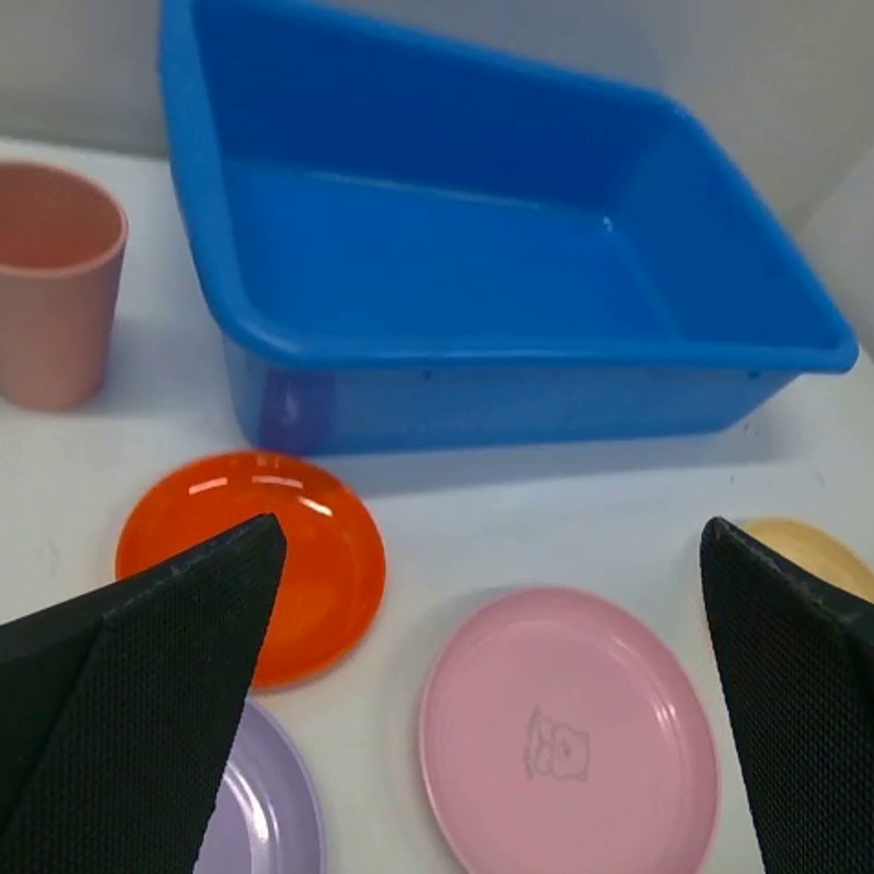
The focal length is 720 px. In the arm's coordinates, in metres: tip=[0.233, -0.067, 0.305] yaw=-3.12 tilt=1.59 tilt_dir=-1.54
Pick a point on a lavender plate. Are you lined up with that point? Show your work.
Lavender plate: at (265, 834)
Spot straight below the gripper: (273, 833)
Offset right in the image ≈ -0.004 m
Offset up in the image ≈ -0.001 m
Image right, in the arm's axes = (cos(yaw), sin(yaw)) = (cos(-3.12), sin(-3.12)) = (-1.000, -0.022)
Image up, in the arm's axes = (-sin(yaw), cos(yaw)) = (0.022, -1.000)
Move = offset right × image right + offset up × image up = -0.004 × (-1.000, -0.022) + (-0.001) × (0.022, -1.000) = (0.004, 0.001) m
Target = tip + move = (0.233, -0.067) + (0.004, 0.001) = (0.237, -0.066) m
Length of the move = √(0.004² + 0.001²) = 0.004 m
Lined up (within 0.02 m)? 0.004 < 0.02, so yes
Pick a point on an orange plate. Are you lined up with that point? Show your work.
Orange plate: at (335, 570)
Spot straight below the gripper: (273, 833)
Offset right in the image ≈ 0.004 m
Offset up in the image ≈ 0.147 m
Image right, in the arm's axes = (cos(yaw), sin(yaw)) = (cos(-3.12), sin(-3.12)) = (-1.000, -0.022)
Image up, in the arm's axes = (-sin(yaw), cos(yaw)) = (0.022, -1.000)
Move = offset right × image right + offset up × image up = 0.004 × (-1.000, -0.022) + 0.147 × (0.022, -1.000) = (-0.001, -0.147) m
Target = tip + move = (0.233, -0.067) + (-0.001, -0.147) = (0.232, -0.214) m
Length of the move = √((-0.001)² + (-0.147)²) = 0.147 m
Lined up (within 0.02 m)? 0.147 ≥ 0.02, so no
